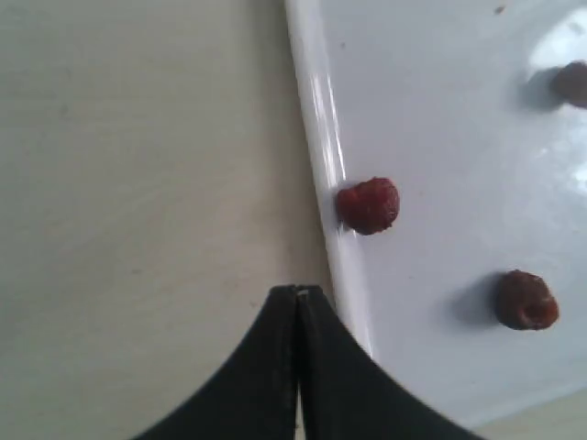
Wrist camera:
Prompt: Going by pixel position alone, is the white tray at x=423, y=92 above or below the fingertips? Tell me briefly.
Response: The white tray at x=423, y=92 appears above the fingertips in the image.

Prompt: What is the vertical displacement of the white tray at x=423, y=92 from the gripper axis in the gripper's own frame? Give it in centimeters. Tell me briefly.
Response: Target offset 4.3 cm up.

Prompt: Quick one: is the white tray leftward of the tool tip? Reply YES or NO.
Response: NO

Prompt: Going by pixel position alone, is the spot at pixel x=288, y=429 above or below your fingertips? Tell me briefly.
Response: In the picture, the spot at pixel x=288, y=429 is below the fingertips.

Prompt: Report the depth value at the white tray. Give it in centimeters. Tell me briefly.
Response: Somewhere near 22.6 cm.

